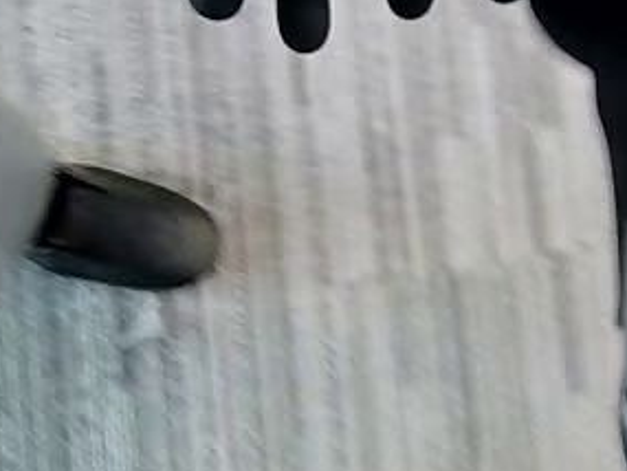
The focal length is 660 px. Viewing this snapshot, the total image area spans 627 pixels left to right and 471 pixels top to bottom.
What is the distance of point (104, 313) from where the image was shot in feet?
1.442

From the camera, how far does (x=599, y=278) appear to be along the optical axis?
571 mm

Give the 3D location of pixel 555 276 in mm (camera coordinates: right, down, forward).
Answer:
(207, 34, 554)

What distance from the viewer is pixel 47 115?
425mm

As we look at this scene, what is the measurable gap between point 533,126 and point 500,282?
137mm

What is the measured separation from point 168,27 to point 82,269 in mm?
169

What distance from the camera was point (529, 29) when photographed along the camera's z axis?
0.549m

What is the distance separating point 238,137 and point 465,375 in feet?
0.825

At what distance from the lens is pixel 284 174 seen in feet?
1.564

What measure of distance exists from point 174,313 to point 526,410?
0.290 m

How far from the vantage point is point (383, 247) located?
0.502m

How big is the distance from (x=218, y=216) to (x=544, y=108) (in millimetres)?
297

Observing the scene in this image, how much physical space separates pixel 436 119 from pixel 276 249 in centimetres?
16.7

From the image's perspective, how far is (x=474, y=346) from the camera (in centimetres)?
52.5

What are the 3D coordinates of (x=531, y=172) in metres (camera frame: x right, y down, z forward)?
(0.187, -0.054, 0.547)

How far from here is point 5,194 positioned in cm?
14.0

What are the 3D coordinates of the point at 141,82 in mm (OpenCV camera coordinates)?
(-112, -103, 443)

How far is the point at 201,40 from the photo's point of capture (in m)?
0.457
